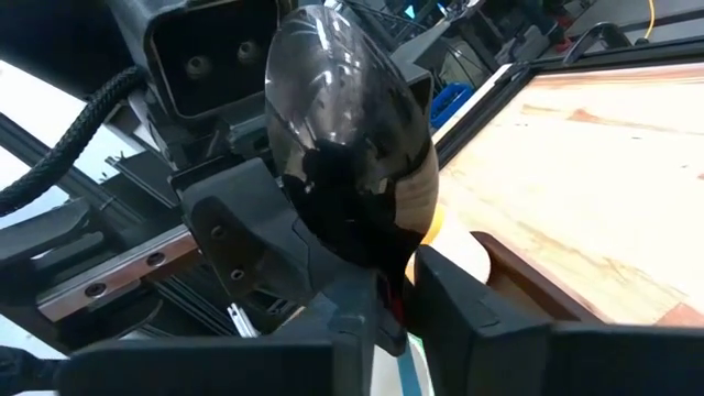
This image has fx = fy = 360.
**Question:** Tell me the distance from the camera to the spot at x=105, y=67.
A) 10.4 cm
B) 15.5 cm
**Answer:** B) 15.5 cm

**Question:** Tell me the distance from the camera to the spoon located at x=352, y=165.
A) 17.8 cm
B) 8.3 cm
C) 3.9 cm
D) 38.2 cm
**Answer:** B) 8.3 cm

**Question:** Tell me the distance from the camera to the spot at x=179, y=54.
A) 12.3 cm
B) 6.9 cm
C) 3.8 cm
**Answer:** A) 12.3 cm

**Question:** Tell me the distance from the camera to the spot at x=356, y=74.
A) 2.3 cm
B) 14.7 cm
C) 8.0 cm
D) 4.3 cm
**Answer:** C) 8.0 cm

